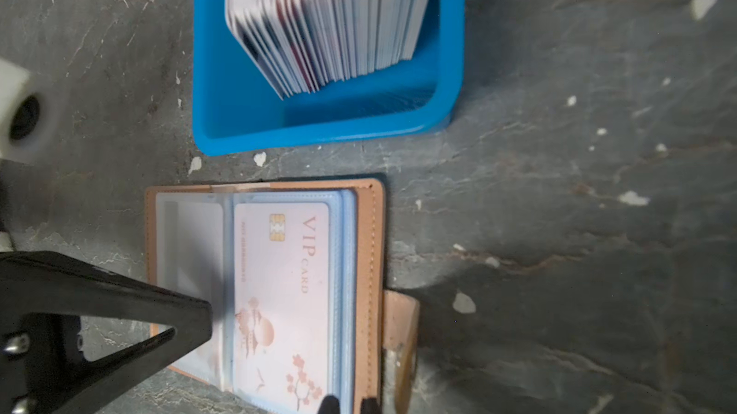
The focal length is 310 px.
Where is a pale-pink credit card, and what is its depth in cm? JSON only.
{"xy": [281, 232], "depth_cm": 13.9}
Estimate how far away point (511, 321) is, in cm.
10.2
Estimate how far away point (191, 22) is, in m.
0.177
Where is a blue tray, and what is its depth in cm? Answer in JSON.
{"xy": [401, 100], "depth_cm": 11.6}
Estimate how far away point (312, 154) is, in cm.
13.8
